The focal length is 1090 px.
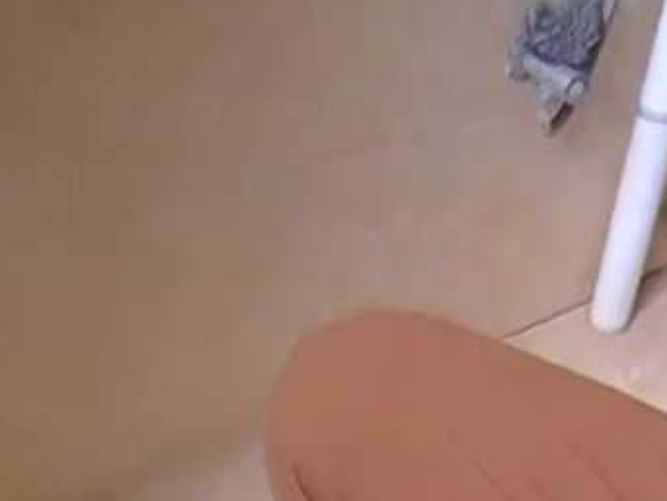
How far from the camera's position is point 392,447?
486mm

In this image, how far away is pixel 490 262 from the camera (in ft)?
4.063

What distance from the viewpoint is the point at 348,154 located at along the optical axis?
1.035m

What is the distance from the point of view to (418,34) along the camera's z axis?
3.335ft

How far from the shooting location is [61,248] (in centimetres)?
92.5

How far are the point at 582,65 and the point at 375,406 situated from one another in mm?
682

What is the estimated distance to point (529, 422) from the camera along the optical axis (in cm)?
48.9

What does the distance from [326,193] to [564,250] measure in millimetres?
375

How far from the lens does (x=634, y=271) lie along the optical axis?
4.185 ft

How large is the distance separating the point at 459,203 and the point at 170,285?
1.049ft

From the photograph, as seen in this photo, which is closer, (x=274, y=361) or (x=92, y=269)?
(x=92, y=269)

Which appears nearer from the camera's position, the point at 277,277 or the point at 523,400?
the point at 523,400

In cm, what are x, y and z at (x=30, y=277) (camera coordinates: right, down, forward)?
(-25.5, 2.3, 92.6)

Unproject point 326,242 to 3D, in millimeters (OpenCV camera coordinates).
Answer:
(-7, -8, 1106)

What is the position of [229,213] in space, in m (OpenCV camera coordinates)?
(-0.096, -0.034, 1.009)

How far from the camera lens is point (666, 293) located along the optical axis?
1.417 meters

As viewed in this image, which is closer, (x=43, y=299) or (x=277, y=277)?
(x=43, y=299)

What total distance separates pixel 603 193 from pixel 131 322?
592mm

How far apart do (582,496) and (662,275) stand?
3.260 ft

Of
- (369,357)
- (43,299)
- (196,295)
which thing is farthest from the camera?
(196,295)

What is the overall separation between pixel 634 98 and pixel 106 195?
642 mm

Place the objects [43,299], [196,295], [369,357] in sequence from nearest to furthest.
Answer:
[369,357] → [43,299] → [196,295]

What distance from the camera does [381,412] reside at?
0.487 meters
